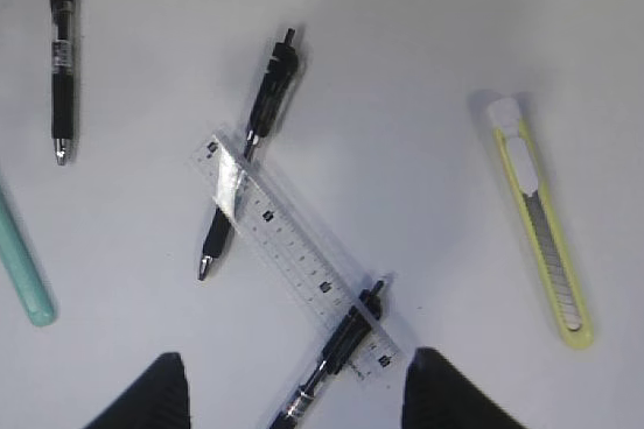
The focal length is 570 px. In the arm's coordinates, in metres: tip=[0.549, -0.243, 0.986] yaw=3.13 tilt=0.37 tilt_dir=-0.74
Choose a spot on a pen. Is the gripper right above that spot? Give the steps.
Pen: at (313, 392)
Where the gripper would land: (387, 231)
Error right in the picture ≈ -0.036 m
Error up in the picture ≈ -0.089 m
Picture right, in the arm's axes = (cos(yaw), sin(yaw)) = (cos(3.13), sin(3.13)) = (-1.000, 0.012)
Picture up, in the arm's axes = (-sin(yaw), cos(yaw)) = (-0.012, -1.000)
Move = error right × picture right + error up × picture up = -0.036 × (-1.000, 0.012) + (-0.089) × (-0.012, -1.000) = (0.037, 0.089) m
Goal = tip + move = (0.549, -0.243) + (0.037, 0.089) = (0.586, -0.154) m
Length of the move = √(0.037² + 0.089²) = 0.096 m
Lined up (within 0.02 m)? 0.096 ≥ 0.02, so no
